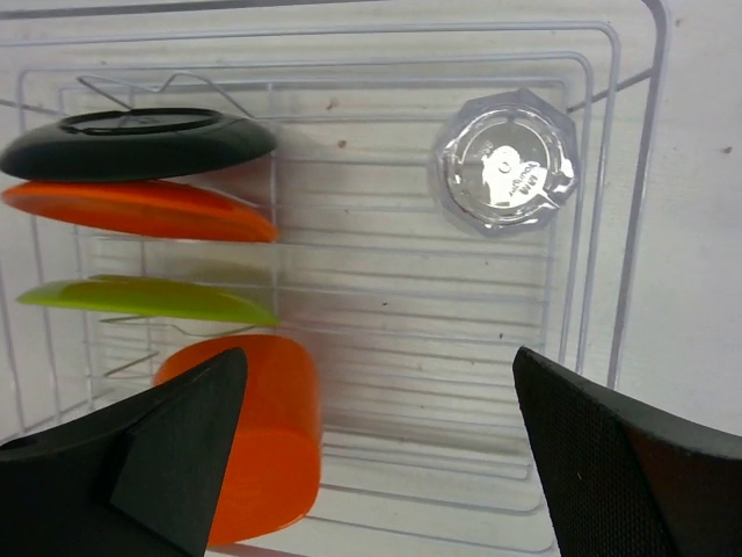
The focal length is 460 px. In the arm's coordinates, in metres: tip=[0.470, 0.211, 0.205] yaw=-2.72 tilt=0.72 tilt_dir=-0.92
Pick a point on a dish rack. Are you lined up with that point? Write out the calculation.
Dish rack: at (413, 312)
Spot straight below the gripper: (429, 264)
Gap right in the image ~ -0.012 m
Gap up in the image ~ -0.036 m
Image right, in the arm's axes = (cos(yaw), sin(yaw)) = (cos(-2.72), sin(-2.72)) = (-0.912, -0.409)
Image up, in the arm's axes = (-sin(yaw), cos(yaw)) = (0.409, -0.912)
Move = gap right * image right + gap up * image up = -0.012 * (-0.912, -0.409) + (-0.036) * (0.409, -0.912) = (-0.004, 0.038) m
Target = tip + move = (0.470, 0.211) + (-0.004, 0.038) = (0.466, 0.249) m
Distance to move = sqrt((-0.004)**2 + 0.038**2) = 0.038 m
Lined up (within 0.02 m)? 0.038 >= 0.02, so no
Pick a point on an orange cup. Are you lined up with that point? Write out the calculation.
Orange cup: at (271, 476)
Spot straight below the gripper: (429, 264)
Gap right in the image ~ -0.076 m
Gap up in the image ~ -0.106 m
Image right, in the arm's axes = (cos(yaw), sin(yaw)) = (cos(-2.72), sin(-2.72)) = (-0.912, -0.409)
Image up, in the arm's axes = (-sin(yaw), cos(yaw)) = (0.409, -0.912)
Move = gap right * image right + gap up * image up = -0.076 * (-0.912, -0.409) + (-0.106) * (0.409, -0.912) = (0.026, 0.128) m
Target = tip + move = (0.470, 0.211) + (0.026, 0.128) = (0.496, 0.339) m
Distance to move = sqrt(0.026**2 + 0.128**2) = 0.131 m
Lined up (within 0.02 m)? 0.131 >= 0.02, so no
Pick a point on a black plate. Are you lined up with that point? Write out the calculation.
Black plate: at (143, 144)
Spot straight below the gripper: (429, 264)
Gap right in the image ~ -0.129 m
Gap up in the image ~ 0.073 m
Image right, in the arm's axes = (cos(yaw), sin(yaw)) = (cos(-2.72), sin(-2.72)) = (-0.912, -0.409)
Image up, in the arm's axes = (-sin(yaw), cos(yaw)) = (0.409, -0.912)
Move = gap right * image right + gap up * image up = -0.129 * (-0.912, -0.409) + 0.073 * (0.409, -0.912) = (0.148, -0.014) m
Target = tip + move = (0.470, 0.211) + (0.148, -0.014) = (0.618, 0.197) m
Distance to move = sqrt(0.148**2 + (-0.014)**2) = 0.149 m
Lined up (within 0.02 m)? 0.149 >= 0.02, so no
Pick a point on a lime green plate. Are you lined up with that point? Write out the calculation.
Lime green plate: at (104, 293)
Spot straight below the gripper: (429, 264)
Gap right in the image ~ -0.150 m
Gap up in the image ~ 0.000 m
Image right, in the arm's axes = (cos(yaw), sin(yaw)) = (cos(-2.72), sin(-2.72)) = (-0.912, -0.409)
Image up, in the arm's axes = (-sin(yaw), cos(yaw)) = (0.409, -0.912)
Move = gap right * image right + gap up * image up = -0.150 * (-0.912, -0.409) + 0.000 * (0.409, -0.912) = (0.137, 0.061) m
Target = tip + move = (0.470, 0.211) + (0.137, 0.061) = (0.607, 0.272) m
Distance to move = sqrt(0.137**2 + 0.061**2) = 0.150 m
Lined up (within 0.02 m)? 0.150 >= 0.02, so no
